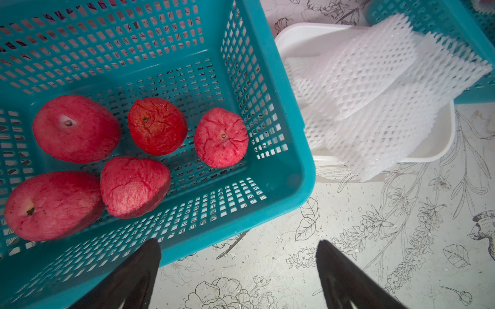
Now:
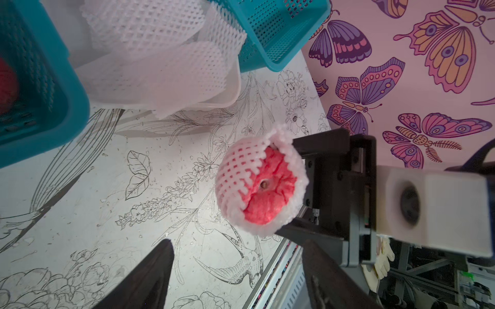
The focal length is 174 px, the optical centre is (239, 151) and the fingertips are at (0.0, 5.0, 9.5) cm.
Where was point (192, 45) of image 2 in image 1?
[399, 91]
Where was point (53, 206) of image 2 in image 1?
[248, 232]
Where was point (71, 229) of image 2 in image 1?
[256, 254]
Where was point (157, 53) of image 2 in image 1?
[362, 108]
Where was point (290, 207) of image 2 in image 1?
out of view
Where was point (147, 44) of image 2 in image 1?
[359, 103]
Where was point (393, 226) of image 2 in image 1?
out of view
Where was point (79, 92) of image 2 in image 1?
[311, 164]
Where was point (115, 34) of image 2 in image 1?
[331, 97]
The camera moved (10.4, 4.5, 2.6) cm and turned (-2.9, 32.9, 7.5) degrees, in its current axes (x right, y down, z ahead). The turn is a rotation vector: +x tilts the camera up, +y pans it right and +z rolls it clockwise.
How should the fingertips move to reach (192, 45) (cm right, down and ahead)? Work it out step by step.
Match in image 1: (399, 91)
Lens distortion: small
Without the rotation = (399, 91) rotated by (2.9, -32.9, -7.5) degrees = (263, 87)
Disparity in x = 263 - 192 = 71 px
Pixels from centre = 263 - 239 = 24 px
Depth = (focal length * move right - pixels from centre * move ahead) / disparity = (174 * 10.4 - 24 * 2.6) / 71 = (1809.6 - 62.4) / 71 = 1747.2 / 71 = 24.6 cm
Right of the camera ~ -6.6 cm
Down from the camera ~ -14.1 cm
From the fingertips = (right, down, depth) - fingertips = (-6.6, -14.1, 24.6) - (0.0, 5.0, 9.5) = (-6.6, -19.1, 15.1) cm
Would the fingertips close on that exact spot? no
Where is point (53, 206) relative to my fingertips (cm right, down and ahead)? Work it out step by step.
Match in image 1: (248, 232)
Lens distortion: small
Without the rotation = (248, 232) rotated by (2.9, -32.9, -7.5) degrees = (152, 236)
Disparity in x = 152 - 53 = 99 px
Pixels from centre = 152 - 239 = -87 px
Depth = (focal length * move right - pixels from centre * move ahead) / disparity = (174 * 10.4 - (-87) * 2.6) / 99 = (1809.6 - (-226.2)) / 99 = 2035.8 / 99 = 20.6 cm
Right of the camera ~ -22.1 cm
Down from the camera ~ 6.2 cm
From the fingertips = (right, down, depth) - fingertips = (-22.1, 6.2, 20.6) - (0.0, 5.0, 9.5) = (-22.1, 1.2, 11.1) cm
Would the fingertips close on that exact spot? no
